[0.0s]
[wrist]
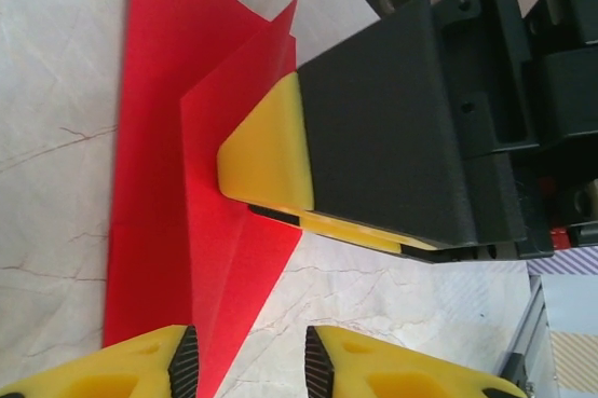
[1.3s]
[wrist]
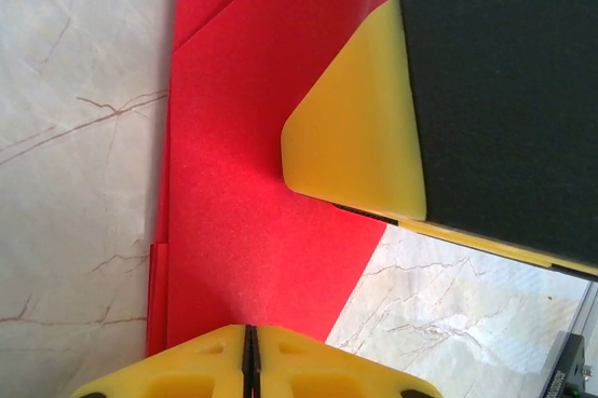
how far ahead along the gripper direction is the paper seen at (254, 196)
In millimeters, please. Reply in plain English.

Approx. 23 mm.

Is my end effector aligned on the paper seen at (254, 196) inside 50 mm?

yep

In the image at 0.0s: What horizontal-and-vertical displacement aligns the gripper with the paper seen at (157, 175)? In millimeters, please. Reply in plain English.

Roughly 30 mm to the left and 16 mm up.

